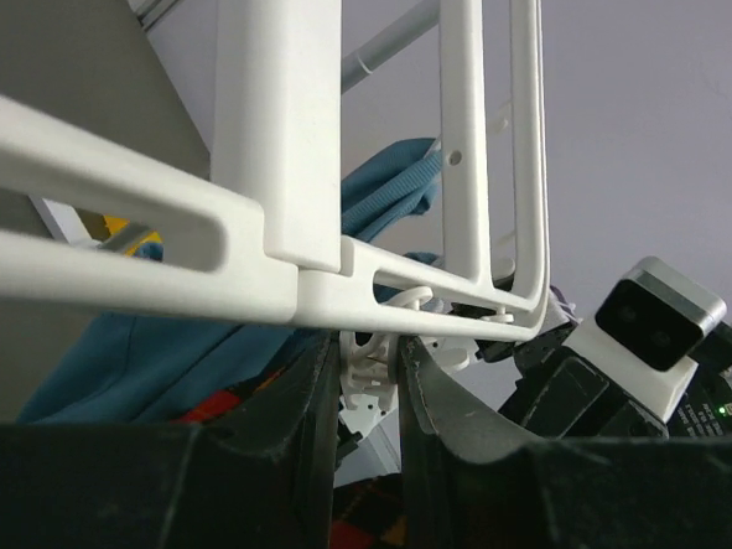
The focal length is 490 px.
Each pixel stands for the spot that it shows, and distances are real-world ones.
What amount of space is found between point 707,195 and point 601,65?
24.2 cm

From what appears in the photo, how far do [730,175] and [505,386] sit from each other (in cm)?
44.7

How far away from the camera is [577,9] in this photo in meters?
0.69

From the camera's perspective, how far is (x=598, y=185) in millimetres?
729

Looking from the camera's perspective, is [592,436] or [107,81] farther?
[107,81]

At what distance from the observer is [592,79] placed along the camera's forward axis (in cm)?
70.0

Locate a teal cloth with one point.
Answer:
[148,352]

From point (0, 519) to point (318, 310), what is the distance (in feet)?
0.23

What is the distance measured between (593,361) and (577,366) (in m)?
0.02

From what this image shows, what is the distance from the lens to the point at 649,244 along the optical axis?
72.8 centimetres

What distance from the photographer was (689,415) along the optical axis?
27.3cm

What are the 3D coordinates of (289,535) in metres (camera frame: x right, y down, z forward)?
(-0.012, 0.041, 0.075)

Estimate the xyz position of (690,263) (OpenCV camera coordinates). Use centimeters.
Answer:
(48.4, -1.7, 71.6)

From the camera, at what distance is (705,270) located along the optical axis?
71.3 centimetres

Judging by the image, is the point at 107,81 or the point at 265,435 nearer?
the point at 265,435

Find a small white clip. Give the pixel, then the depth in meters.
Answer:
(370,383), 0.144 meters

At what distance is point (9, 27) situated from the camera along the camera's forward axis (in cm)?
62.0

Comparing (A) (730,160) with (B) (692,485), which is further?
(A) (730,160)

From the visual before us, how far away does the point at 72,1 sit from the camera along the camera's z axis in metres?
0.74

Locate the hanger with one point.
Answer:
(278, 129)
